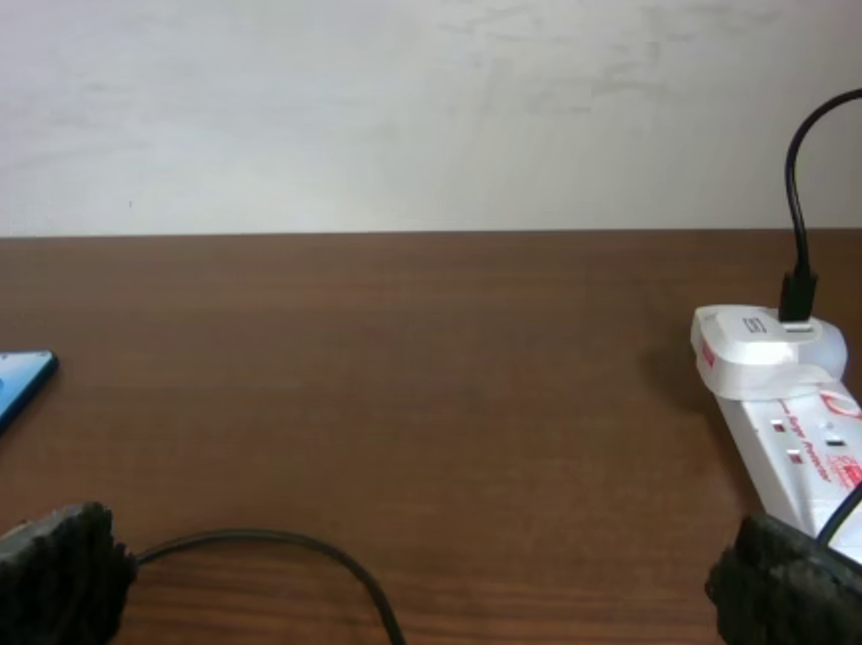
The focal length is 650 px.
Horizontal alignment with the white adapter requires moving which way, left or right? Right
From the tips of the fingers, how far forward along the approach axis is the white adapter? 0.22 m
